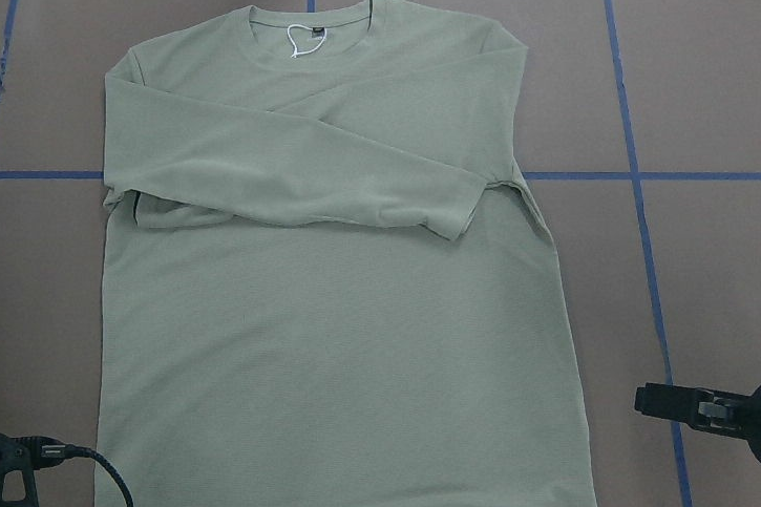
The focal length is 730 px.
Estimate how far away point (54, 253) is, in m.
0.859
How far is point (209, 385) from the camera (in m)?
0.802
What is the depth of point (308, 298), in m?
0.838
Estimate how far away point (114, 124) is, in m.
0.906
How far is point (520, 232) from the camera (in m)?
0.873
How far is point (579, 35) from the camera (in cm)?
98.0
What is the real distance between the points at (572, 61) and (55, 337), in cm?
73.4
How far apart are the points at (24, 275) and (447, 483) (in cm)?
53.0
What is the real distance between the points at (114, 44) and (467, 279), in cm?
55.0
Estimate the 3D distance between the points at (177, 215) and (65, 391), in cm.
23.3
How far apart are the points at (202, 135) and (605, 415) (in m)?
0.570
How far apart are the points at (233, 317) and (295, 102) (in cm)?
29.0
